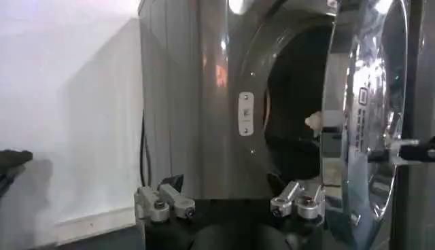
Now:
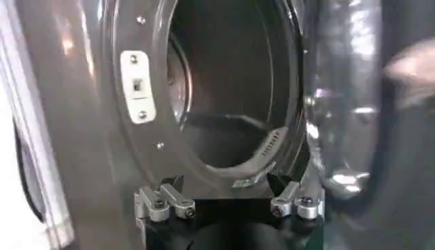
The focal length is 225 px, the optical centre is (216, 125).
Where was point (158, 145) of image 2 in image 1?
[251, 151]
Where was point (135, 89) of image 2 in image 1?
[244, 115]
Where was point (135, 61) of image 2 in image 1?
[246, 98]
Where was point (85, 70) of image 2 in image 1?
[222, 103]
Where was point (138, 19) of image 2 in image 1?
[251, 73]
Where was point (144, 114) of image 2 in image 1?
[246, 130]
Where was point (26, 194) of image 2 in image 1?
[139, 174]
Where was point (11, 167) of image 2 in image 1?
[134, 153]
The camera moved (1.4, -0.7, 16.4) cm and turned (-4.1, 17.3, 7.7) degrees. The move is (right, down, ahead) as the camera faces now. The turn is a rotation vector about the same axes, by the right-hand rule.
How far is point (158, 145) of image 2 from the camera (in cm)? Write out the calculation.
Same point in image 1: (251, 151)
Lens distortion: small
Corrected for the turn = (251, 151) rotated by (4.1, -17.3, -7.7) degrees = (185, 134)
Shift in x = 185 - 158 = 27 px
Pixels from centre = 185 - 216 = -31 px
Depth = (focal length * move right - pixels from centre * move ahead) / shift = (225 * 1.4 - (-31) * 16.4) / 27 = (315 - (-508.4)) / 27 = 823.4 / 27 = 30.5 cm
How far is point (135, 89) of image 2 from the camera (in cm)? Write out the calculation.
Same point in image 1: (244, 115)
Lens distortion: small
Corrected for the turn = (244, 115) rotated by (4.1, -17.3, -7.7) degrees = (173, 99)
Shift in x = 173 - 135 = 38 px
Pixels from centre = 173 - 216 = -43 px
Depth = (focal length * move right - pixels from centre * move ahead) / shift = (225 * 1.4 - (-43) * 16.4) / 38 = (315 - (-705.2)) / 38 = 1020.2 / 38 = 26.8 cm
